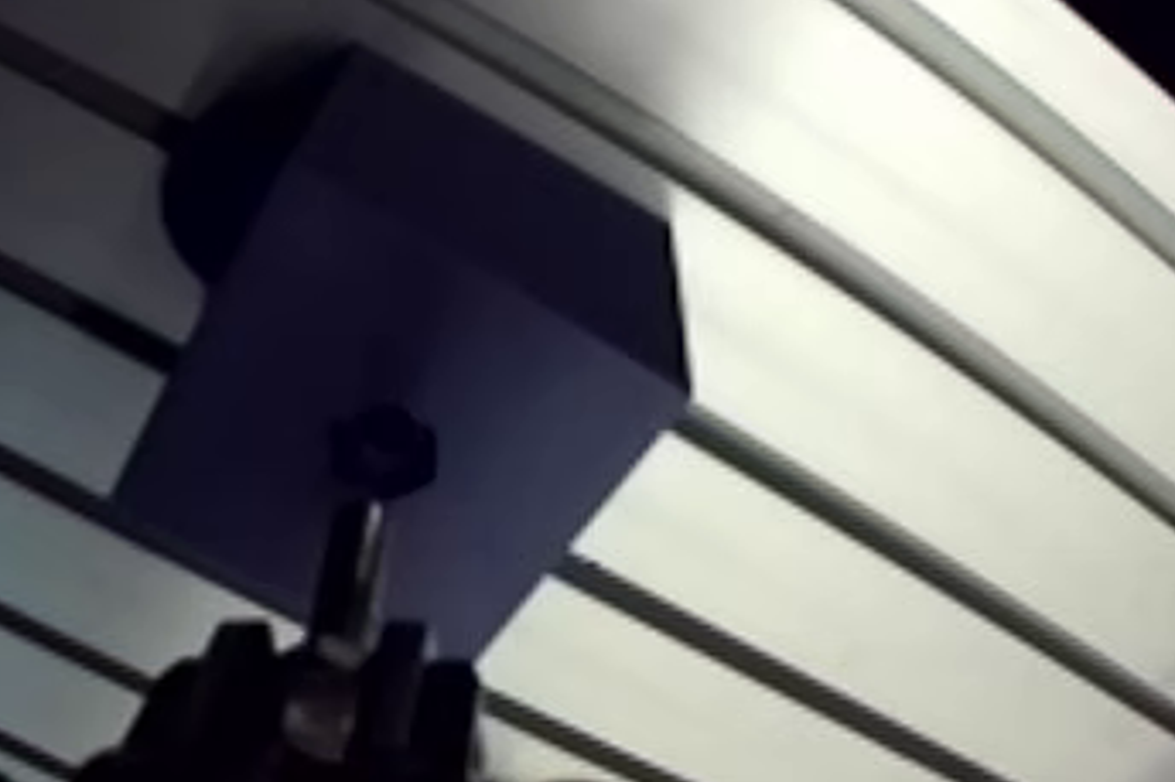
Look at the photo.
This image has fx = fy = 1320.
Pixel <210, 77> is 0.000 m above the work surface.
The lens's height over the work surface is 0.252 m.
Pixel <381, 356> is 0.070 m above the work surface.
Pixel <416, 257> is 0.070 m above the work surface.
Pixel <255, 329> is 0.070 m above the work surface.
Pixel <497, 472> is 0.070 m above the work surface.
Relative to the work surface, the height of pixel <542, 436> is 0.070 m.
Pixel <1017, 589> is 0.000 m above the work surface.
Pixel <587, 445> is 0.070 m above the work surface.
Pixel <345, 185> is 0.067 m above the work surface.
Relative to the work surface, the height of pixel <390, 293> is 0.070 m.
